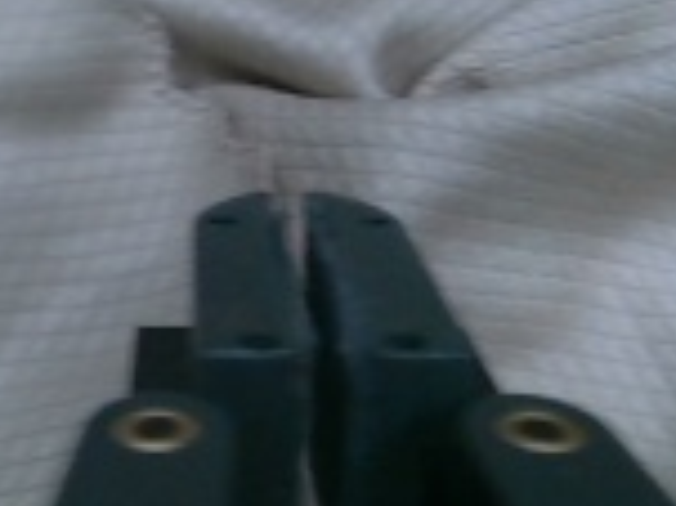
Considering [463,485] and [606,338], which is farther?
[606,338]

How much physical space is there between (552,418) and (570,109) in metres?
0.05

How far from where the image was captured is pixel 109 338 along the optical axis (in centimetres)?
10.5

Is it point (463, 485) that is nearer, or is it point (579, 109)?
point (463, 485)

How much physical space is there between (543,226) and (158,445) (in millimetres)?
61

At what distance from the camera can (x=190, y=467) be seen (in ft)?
0.22

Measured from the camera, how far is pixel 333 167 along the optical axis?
0.12 meters

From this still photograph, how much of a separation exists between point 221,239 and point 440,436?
0.03 metres

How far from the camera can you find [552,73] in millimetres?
122

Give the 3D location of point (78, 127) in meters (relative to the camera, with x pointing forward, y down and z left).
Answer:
(0.116, -0.015, 0.032)

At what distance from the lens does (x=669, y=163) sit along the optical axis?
0.12m

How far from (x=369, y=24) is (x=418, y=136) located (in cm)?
2.0

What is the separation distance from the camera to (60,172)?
11.2cm

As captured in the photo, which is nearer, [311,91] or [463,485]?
[463,485]

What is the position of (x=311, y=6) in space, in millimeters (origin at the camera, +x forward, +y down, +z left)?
(127, -32, 4)

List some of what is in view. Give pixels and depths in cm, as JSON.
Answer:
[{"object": "beige cloth", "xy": [637, 109], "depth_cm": 11.5}]

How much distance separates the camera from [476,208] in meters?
0.11

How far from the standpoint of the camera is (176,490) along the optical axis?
6.4 centimetres
